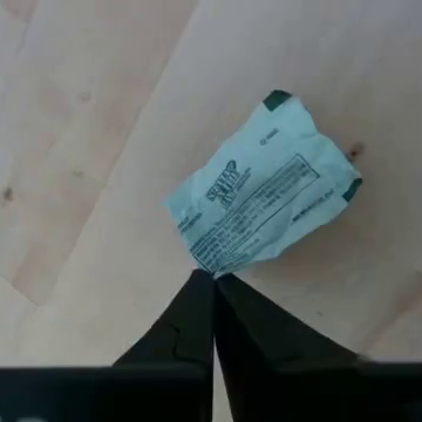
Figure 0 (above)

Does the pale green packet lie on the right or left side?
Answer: right
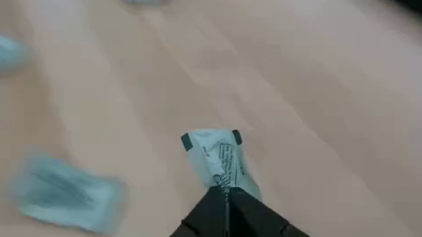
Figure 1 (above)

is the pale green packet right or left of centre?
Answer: left
